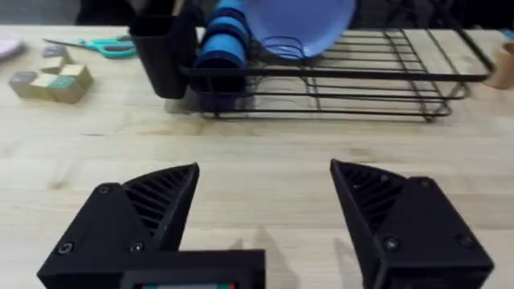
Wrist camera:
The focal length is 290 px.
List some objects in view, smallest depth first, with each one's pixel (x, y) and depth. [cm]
black utensil holder: [163, 44], 34.8 cm
blue cup: [220, 50], 38.7 cm
wooden block: [66, 89], 43.9 cm
wooden block: [38, 88], 44.6 cm
wooden block: [20, 82], 44.6 cm
wooden block: [82, 75], 47.0 cm
wooden block: [54, 65], 47.5 cm
blue plate: [287, 29], 50.0 cm
wooden block: [56, 50], 50.5 cm
black wire dish rack: [402, 59], 54.7 cm
teal scissors: [120, 46], 55.5 cm

